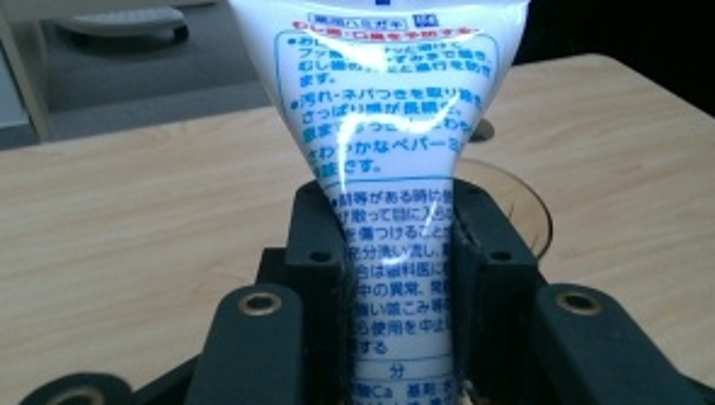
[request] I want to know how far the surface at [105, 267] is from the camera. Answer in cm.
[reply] 32 cm
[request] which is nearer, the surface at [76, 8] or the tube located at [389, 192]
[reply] The tube located at [389, 192]
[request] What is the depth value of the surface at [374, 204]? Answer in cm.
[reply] 9 cm
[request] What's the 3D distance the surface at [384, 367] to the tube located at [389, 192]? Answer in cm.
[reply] 3 cm
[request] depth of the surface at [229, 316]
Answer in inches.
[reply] 3 in
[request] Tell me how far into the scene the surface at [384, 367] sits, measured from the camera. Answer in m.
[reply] 0.09 m
